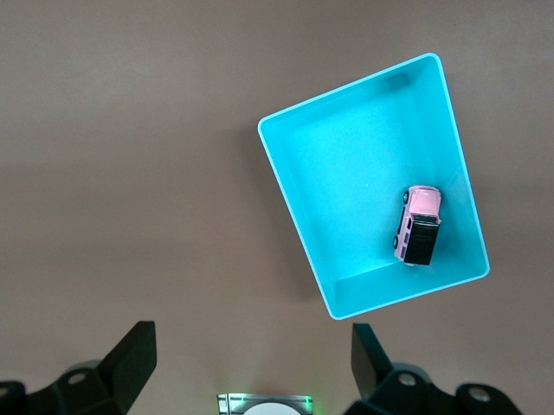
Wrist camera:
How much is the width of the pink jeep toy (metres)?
That'd be about 0.058 m.

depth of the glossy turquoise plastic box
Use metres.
Around 0.540 m.

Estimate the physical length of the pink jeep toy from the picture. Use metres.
Around 0.127 m long.

